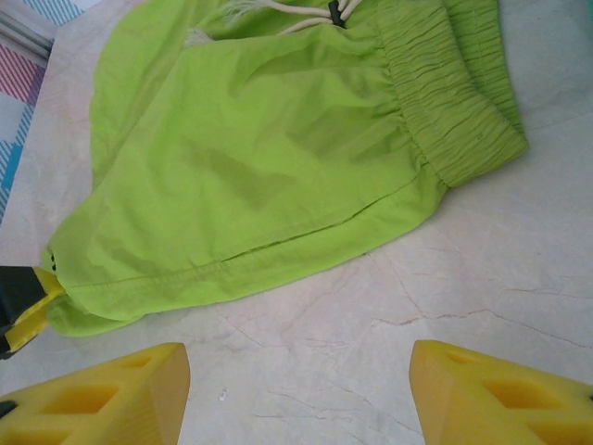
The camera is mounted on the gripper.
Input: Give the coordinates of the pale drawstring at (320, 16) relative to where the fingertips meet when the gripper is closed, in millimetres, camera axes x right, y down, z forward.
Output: [23, -215, 221]
